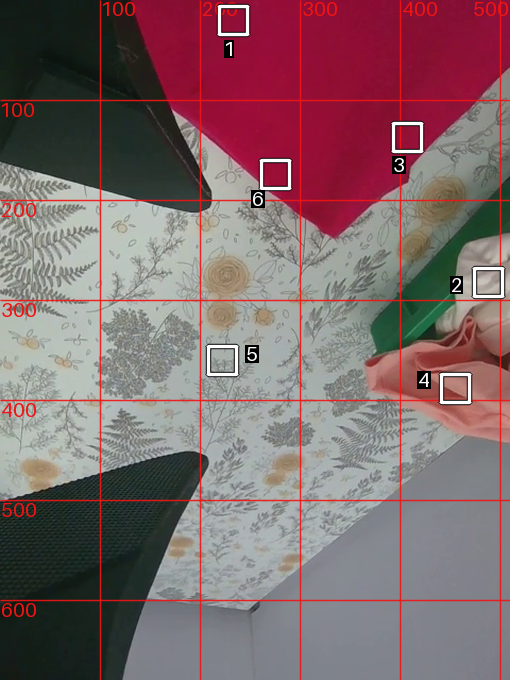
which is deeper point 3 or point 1 point 3
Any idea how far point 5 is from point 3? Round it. 25 centimeters
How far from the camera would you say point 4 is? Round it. 33 centimeters
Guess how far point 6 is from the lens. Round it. 27 centimeters
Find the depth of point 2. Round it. 28 centimeters
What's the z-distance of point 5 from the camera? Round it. 42 centimeters
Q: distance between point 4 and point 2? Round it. 9 centimeters
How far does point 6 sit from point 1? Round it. 9 centimeters
